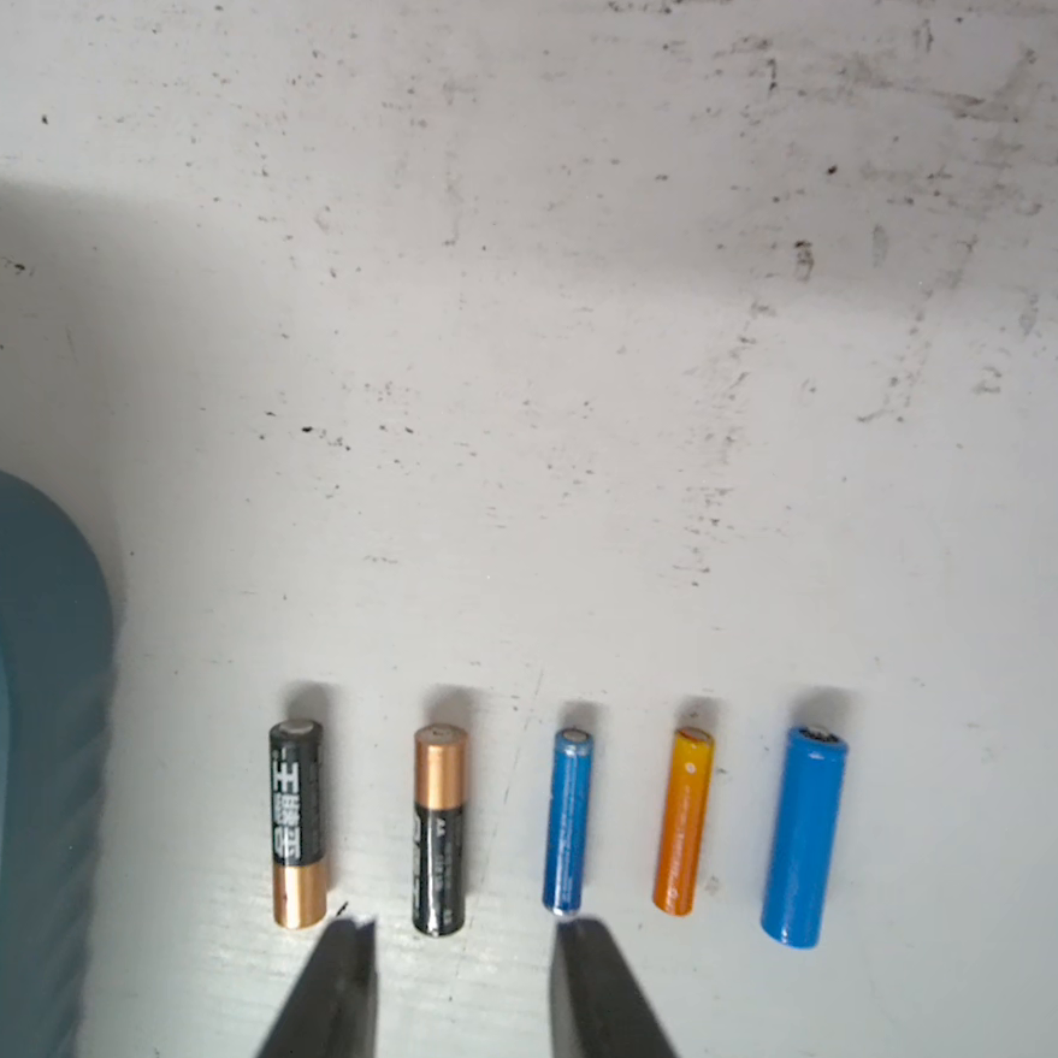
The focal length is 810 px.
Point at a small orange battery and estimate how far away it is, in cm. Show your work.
Position in the image: (695, 745)
Endpoints: (670, 914), (696, 729)
Size in the image = sqrt((696 - 670)^2 + (914 - 729)^2) = 187 px
True size ≈ 4.6 cm
Depth = focal length * true size / size in the image = 810 * 4.6 / 187 = 19.9 cm
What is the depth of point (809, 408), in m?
0.201
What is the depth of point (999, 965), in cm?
21.1
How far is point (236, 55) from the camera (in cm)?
20.3
